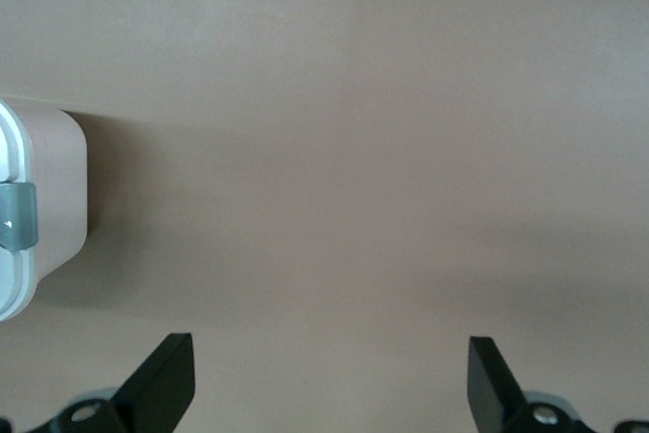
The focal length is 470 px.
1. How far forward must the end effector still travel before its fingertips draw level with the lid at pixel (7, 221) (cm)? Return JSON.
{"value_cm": 27.1}
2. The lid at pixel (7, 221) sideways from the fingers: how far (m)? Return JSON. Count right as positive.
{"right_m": -0.321}
